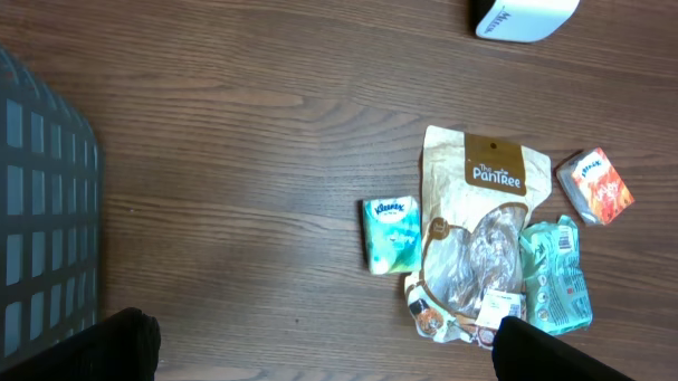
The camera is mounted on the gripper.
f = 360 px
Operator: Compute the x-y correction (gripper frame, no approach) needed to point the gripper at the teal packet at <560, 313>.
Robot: 10.1 in to the right; 8.1 in down
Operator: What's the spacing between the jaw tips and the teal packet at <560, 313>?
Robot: around 15.6 in
